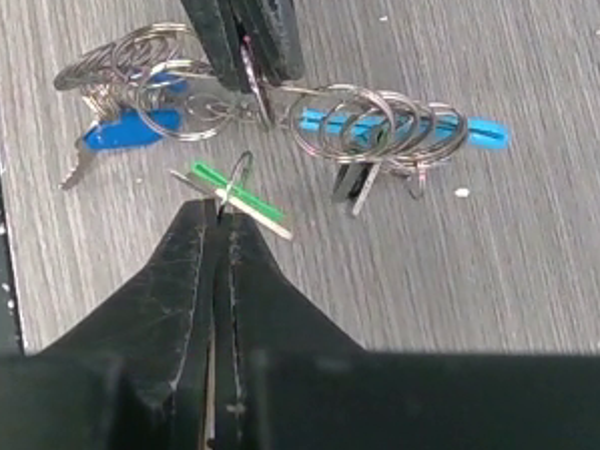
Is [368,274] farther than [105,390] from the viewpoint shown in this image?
Yes

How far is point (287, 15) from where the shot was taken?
144mm

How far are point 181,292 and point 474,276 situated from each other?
249 mm

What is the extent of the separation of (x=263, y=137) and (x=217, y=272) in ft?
0.732

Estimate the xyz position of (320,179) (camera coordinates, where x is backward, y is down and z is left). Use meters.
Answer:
(-0.331, -0.019, -0.008)

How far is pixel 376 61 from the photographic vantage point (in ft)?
1.091

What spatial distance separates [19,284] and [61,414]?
0.306 metres

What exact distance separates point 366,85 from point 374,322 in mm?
99

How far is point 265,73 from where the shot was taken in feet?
0.490

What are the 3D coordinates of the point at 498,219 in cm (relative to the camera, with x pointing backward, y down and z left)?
(-33.5, -0.3, -8.1)

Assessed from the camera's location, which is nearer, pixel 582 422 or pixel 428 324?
pixel 582 422

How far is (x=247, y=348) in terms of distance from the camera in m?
0.083

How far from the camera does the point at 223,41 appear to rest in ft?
0.461

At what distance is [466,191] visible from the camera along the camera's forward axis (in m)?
0.335

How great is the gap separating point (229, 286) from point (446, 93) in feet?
0.817

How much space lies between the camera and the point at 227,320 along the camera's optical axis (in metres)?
0.093

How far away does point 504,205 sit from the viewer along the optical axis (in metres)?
0.336

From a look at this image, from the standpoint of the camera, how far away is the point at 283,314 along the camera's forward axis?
9.4 centimetres

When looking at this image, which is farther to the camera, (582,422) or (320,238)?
(320,238)

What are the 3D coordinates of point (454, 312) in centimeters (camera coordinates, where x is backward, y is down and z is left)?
(-33.4, 3.5, -6.2)
